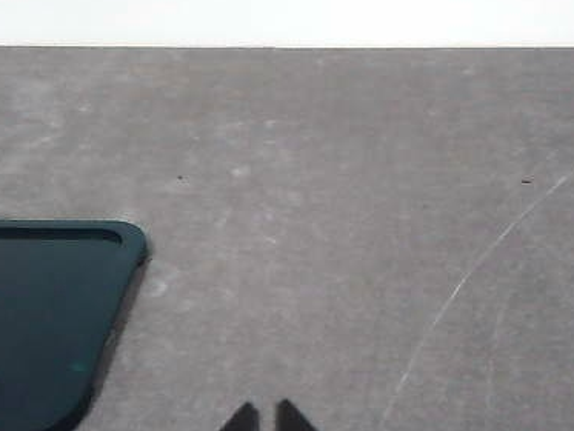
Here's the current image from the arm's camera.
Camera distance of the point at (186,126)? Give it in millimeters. approx. 536 mm
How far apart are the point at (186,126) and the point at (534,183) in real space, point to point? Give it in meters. approx. 0.254 m
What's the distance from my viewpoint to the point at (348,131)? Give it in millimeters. approx. 528 mm
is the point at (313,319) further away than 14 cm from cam yes
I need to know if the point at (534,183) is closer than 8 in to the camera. no
